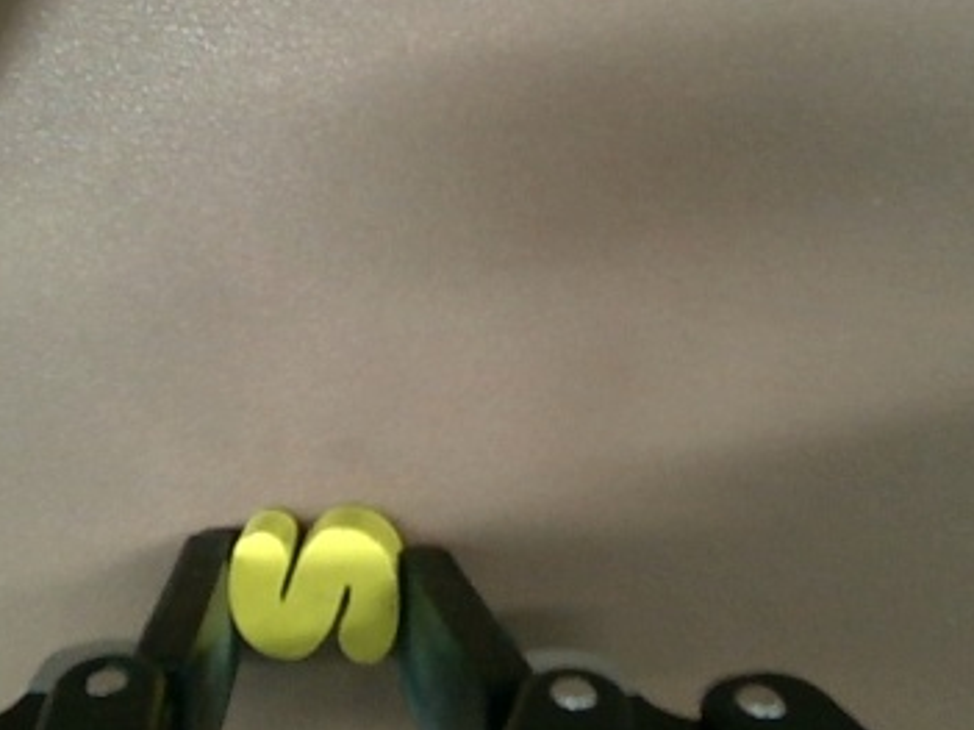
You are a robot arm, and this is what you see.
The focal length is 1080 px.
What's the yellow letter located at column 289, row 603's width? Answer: About 2.3 cm
